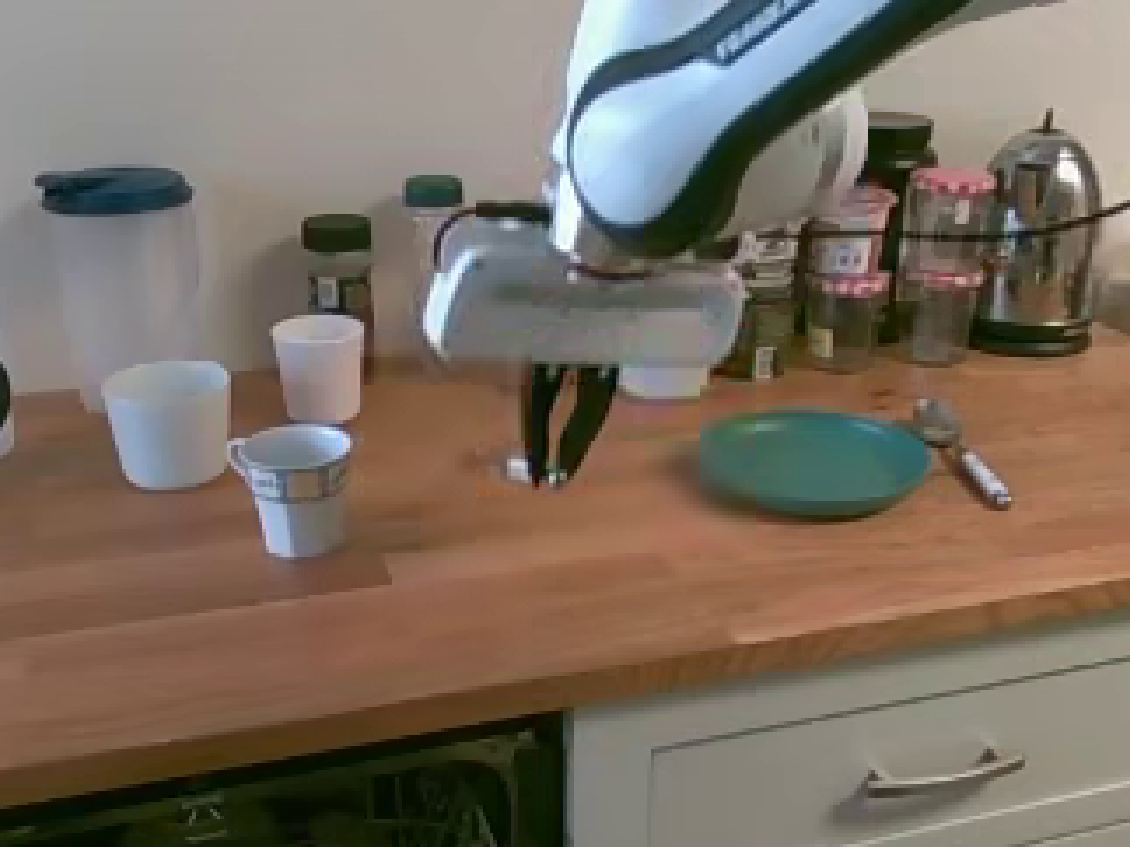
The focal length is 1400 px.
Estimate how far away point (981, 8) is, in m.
0.581
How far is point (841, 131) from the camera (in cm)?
72.0
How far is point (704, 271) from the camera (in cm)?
85.1
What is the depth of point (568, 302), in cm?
84.9
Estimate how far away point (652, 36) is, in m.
0.743
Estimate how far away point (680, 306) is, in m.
0.874
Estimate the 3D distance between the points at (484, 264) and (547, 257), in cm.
3.9
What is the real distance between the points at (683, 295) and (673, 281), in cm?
2.2
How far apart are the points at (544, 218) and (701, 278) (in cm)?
10.5
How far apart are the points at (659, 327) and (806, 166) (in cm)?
19.0
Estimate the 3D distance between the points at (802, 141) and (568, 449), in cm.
28.7
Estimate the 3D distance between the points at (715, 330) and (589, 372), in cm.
8.4
